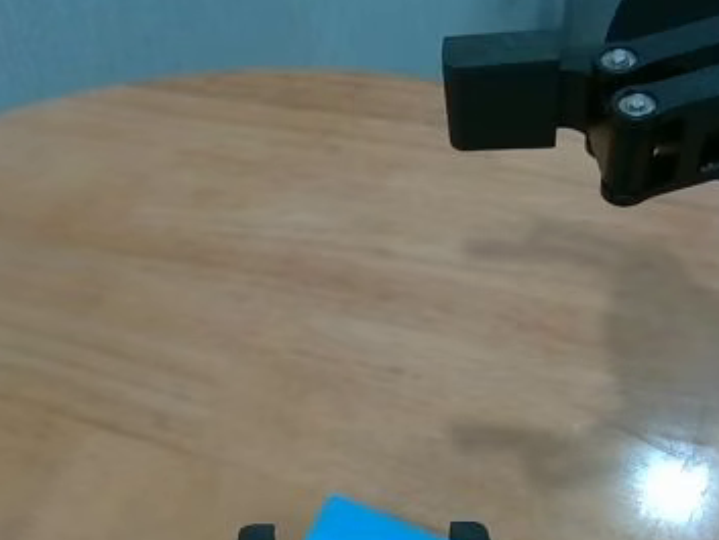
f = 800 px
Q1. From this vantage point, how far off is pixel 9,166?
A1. ~39.1 cm.

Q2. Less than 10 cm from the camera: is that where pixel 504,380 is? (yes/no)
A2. No.

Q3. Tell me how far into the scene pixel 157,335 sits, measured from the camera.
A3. ~31.3 cm.

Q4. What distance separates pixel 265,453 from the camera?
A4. ~27.4 cm.

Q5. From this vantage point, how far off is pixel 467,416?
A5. ~28.0 cm.

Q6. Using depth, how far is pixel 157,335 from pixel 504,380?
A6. ~13.5 cm.

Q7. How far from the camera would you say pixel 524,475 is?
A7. ~26.4 cm.

